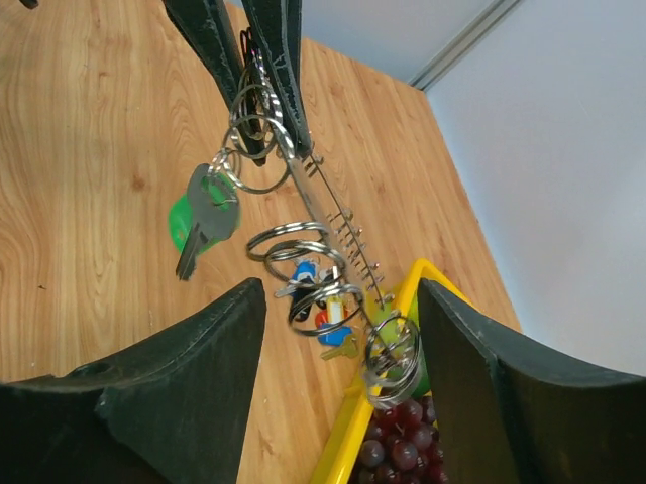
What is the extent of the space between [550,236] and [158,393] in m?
0.753

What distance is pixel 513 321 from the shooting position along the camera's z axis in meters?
0.697

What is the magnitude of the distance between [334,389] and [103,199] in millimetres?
279

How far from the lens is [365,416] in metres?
0.362

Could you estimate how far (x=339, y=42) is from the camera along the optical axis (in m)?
0.797

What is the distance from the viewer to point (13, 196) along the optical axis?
1.134ft

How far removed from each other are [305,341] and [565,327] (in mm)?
467

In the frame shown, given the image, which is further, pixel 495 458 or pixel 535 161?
pixel 535 161

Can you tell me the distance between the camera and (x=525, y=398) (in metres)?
0.062

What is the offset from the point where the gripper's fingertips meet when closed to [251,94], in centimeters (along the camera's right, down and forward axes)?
(-2.7, -6.9, 0.3)

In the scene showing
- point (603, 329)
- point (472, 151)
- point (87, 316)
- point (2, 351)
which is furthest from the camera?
point (472, 151)

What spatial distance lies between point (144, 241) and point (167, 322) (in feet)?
0.249

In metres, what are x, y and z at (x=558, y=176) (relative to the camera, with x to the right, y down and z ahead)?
(0.393, -0.108, 0.698)

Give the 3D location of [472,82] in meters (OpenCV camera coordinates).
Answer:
(0.300, -0.319, 0.845)

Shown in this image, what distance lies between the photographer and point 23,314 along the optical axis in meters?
0.314

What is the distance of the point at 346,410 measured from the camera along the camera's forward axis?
16.09 inches

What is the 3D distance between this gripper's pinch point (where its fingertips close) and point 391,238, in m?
0.465

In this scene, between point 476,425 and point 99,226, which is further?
point 99,226

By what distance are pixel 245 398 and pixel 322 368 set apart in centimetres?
32.9

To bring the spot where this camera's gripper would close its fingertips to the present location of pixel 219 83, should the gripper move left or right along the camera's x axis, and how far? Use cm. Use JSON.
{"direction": "left", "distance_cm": 3.8}

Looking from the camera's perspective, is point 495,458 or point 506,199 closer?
point 495,458

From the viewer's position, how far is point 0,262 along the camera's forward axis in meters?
0.319

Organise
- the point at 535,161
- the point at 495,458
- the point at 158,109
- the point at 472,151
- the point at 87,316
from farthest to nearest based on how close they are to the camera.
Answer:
the point at 472,151 → the point at 535,161 → the point at 158,109 → the point at 87,316 → the point at 495,458

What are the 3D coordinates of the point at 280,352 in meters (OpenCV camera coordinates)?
(-0.040, 0.106, 0.418)

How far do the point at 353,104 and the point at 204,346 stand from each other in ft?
2.216

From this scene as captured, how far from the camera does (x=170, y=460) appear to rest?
73mm

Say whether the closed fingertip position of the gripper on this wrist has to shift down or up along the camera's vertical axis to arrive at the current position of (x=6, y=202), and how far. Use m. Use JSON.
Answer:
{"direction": "up", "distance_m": 0.048}
